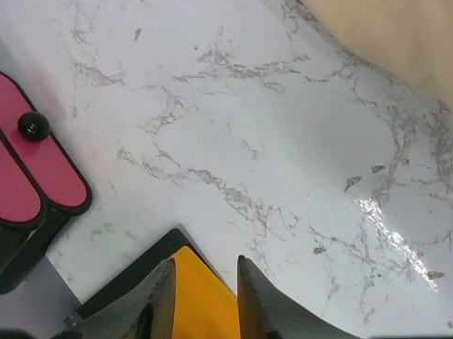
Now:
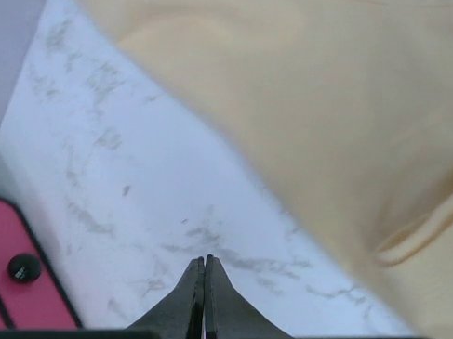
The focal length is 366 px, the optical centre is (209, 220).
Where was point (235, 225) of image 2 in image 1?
[243, 39]
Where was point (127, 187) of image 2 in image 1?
[139, 29]
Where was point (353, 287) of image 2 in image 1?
[343, 66]
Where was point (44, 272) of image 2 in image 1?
[50, 136]
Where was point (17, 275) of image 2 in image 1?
[29, 129]
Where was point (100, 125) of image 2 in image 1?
out of view
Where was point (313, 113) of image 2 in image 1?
out of view
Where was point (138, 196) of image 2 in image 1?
[149, 36]
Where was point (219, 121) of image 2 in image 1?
out of view
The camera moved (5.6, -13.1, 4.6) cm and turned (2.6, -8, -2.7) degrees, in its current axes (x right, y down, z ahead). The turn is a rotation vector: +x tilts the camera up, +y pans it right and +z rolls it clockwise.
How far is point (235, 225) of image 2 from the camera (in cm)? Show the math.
Match in image 1: (243, 39)
Lens distortion: small
With the camera's turn undone = (243, 39) rotated by (-2.6, 8, 2.7) degrees = (302, 58)
Disparity in y = 58 - 225 = -167 px
Pixels from centre = 58 - 220 = -162 px
Depth = (focal length * move down - pixels from centre * move ahead) / disparity = (366 * (-13.1) - (-162) * 4.6) / (-167) = (-4794.6 - (-745.2)) / (-167) = -4049.4 / (-167) = 24.2 cm
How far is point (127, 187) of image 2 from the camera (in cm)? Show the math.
Match in image 1: (139, 29)
Lens distortion: small
With the camera's turn undone = (139, 29) rotated by (-2.6, 8, 2.7) degrees = (200, 51)
Disparity in y = 51 - 187 = -136 px
Pixels from centre = 51 - 220 = -169 px
Depth = (focal length * move down - pixels from centre * move ahead) / disparity = (366 * (-13.1) - (-169) * 4.6) / (-136) = (-4794.6 - (-777.4)) / (-136) = -4017.2 / (-136) = 29.5 cm
